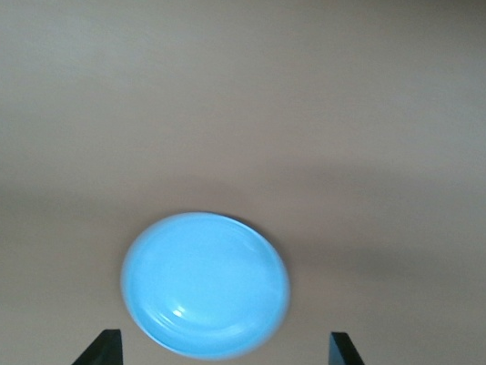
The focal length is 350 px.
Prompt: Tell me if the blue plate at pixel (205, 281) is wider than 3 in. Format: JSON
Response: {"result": true}

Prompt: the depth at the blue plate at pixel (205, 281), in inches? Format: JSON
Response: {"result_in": 17.7}

